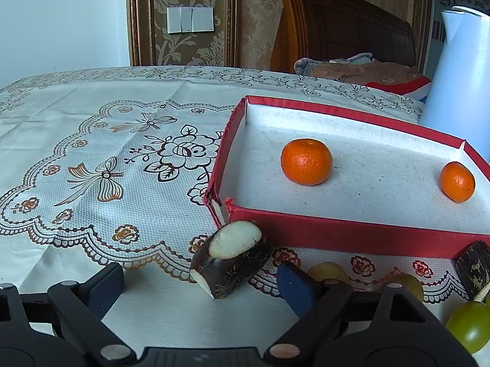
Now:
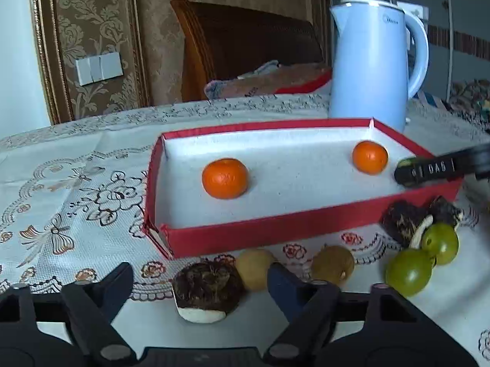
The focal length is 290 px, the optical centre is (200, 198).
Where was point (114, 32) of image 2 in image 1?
out of view
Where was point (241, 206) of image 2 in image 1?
[317, 197]
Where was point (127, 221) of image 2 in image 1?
[188, 182]
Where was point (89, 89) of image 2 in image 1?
[176, 38]
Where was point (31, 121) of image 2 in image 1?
[111, 59]
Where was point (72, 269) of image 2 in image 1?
[113, 222]
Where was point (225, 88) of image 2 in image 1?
[315, 69]
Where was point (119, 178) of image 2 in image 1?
[190, 133]
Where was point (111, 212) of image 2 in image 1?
[173, 168]
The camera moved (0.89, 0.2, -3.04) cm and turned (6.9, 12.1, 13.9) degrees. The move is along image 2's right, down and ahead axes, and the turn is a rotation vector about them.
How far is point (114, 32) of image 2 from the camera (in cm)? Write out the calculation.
Match in image 1: out of view, so can't triangulate
Depth ~ 87.3 cm
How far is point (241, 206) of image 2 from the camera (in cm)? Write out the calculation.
Match in image 1: (317, 197)
Lens distortion: too large to triangulate
Depth ~ 26.3 cm
